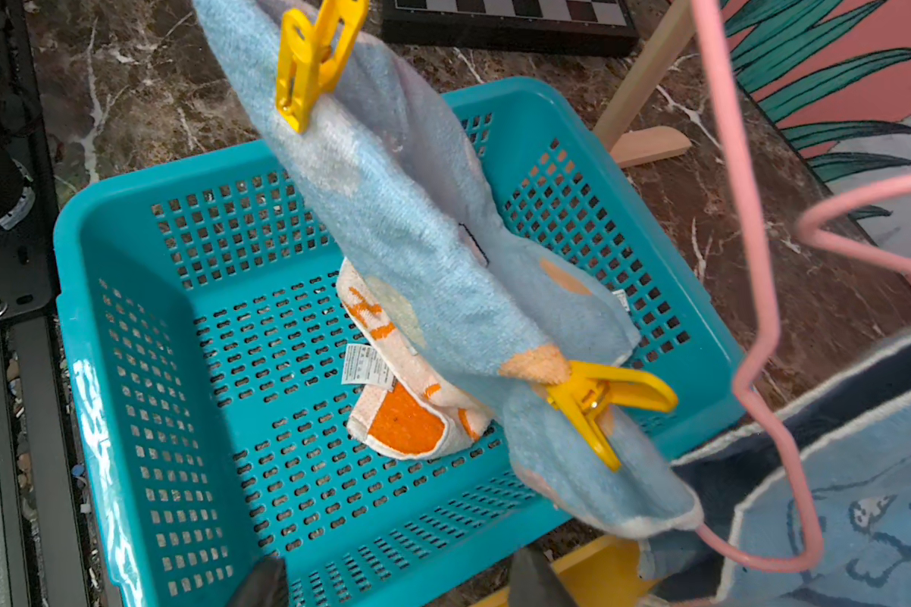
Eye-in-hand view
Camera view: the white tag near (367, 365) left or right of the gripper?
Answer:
left
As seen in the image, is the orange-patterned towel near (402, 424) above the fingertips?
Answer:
yes
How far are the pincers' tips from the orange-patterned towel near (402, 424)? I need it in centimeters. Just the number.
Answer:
26.3
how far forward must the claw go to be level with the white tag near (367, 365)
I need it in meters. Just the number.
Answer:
0.244
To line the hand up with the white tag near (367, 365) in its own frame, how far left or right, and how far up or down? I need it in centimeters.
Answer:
2.0 left, then 12.2 down
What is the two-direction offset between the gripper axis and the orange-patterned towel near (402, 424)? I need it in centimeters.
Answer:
0.5 right, then 14.9 down
